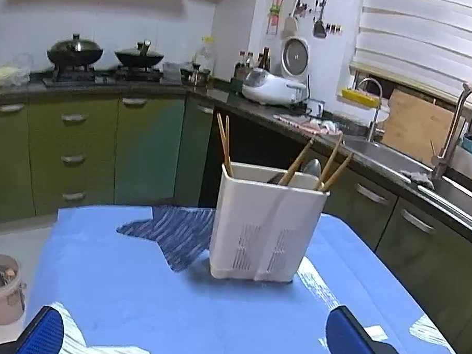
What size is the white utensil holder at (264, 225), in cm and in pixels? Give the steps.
Actual size: about 16.9 cm
Opposite edges: (259, 280), (277, 168)
Apparent size = sqrt((277 - 259)^2 + (280 - 168)^2) = 113 px
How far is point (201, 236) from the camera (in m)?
0.564
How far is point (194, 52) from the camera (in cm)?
218.5
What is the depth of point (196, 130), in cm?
172.2
